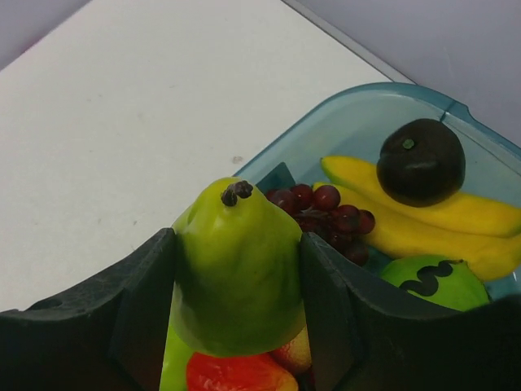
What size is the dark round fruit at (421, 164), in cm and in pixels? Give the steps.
Actual size ~ 6.3 cm
Edges: (402, 126), (439, 201)
Size in the image = sqrt((439 - 402)**2 + (201 - 126)**2) = 84 px
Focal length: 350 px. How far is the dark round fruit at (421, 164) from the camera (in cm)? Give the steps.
Depth = focal length * actual size / size in the image = 350 * 6.3 / 84 = 26.2 cm
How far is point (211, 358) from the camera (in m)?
0.238
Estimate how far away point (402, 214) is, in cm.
28.7
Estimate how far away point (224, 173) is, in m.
0.385
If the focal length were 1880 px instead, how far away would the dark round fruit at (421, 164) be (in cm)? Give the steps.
Depth = focal length * actual size / size in the image = 1880 * 6.3 / 84 = 141.0 cm
